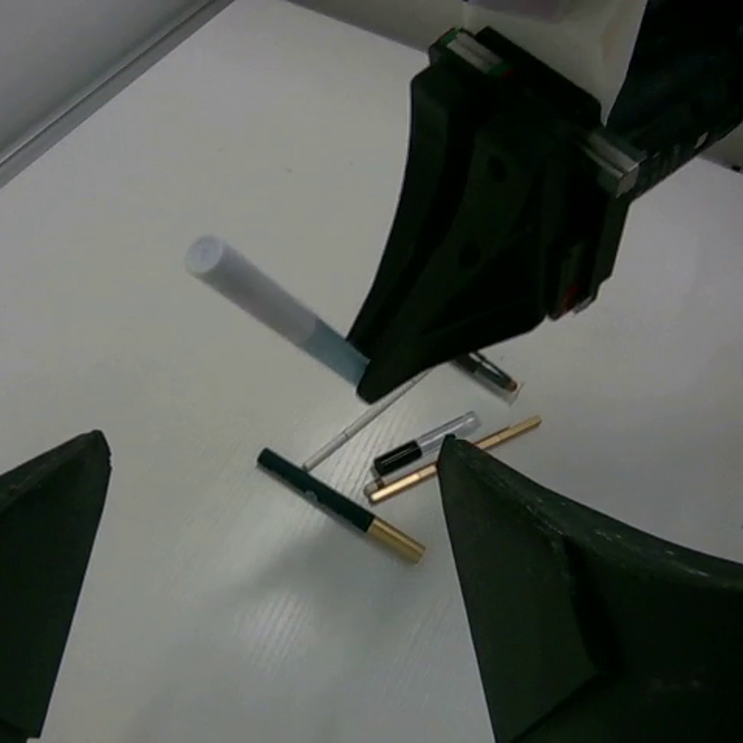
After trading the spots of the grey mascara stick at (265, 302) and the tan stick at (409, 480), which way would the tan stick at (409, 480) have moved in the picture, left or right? left
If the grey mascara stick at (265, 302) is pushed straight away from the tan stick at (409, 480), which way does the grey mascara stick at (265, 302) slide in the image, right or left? left
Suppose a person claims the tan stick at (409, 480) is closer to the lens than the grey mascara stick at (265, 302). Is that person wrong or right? wrong
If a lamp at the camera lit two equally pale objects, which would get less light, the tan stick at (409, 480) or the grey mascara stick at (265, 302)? the tan stick
